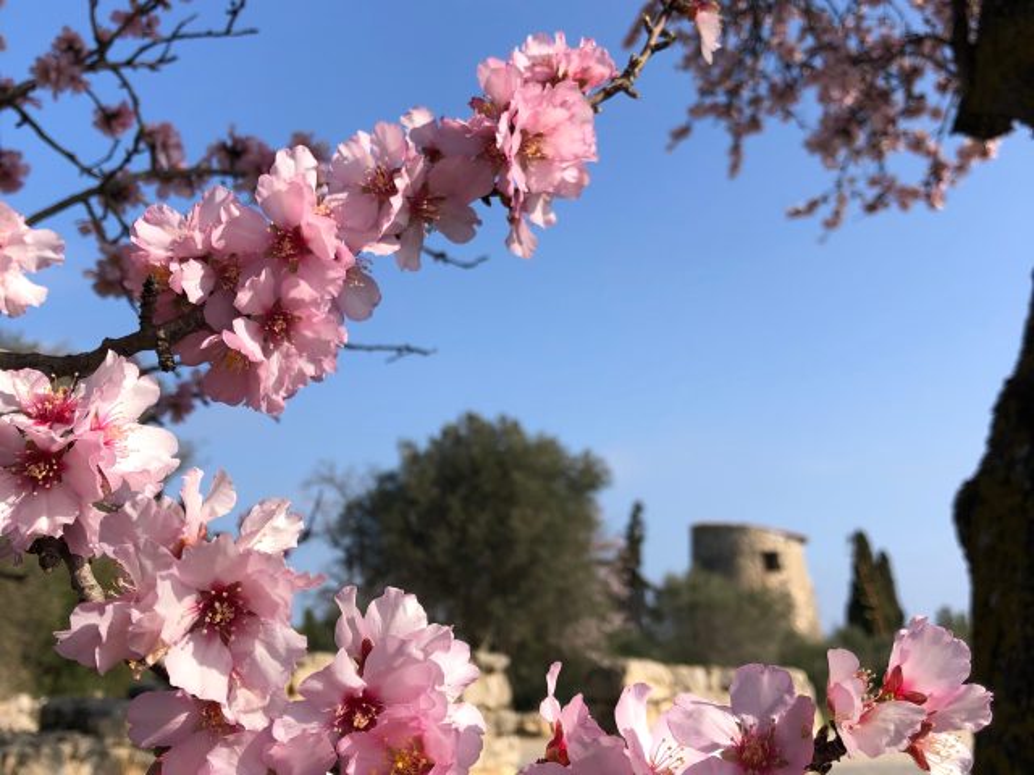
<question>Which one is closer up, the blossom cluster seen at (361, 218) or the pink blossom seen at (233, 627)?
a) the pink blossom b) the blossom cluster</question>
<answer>a) the pink blossom</answer>
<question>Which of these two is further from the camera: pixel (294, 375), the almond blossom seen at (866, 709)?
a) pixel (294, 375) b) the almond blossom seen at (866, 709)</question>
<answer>a) pixel (294, 375)</answer>
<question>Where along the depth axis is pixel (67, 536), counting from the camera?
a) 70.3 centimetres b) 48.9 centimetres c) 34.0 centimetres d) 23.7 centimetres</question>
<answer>c) 34.0 centimetres</answer>
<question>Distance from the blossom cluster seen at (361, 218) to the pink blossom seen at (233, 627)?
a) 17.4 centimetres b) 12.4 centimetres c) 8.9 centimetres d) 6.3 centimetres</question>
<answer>b) 12.4 centimetres</answer>
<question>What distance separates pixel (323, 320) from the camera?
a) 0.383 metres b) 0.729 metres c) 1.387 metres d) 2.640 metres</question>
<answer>a) 0.383 metres</answer>
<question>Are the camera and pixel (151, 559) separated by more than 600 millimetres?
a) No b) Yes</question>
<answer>a) No</answer>
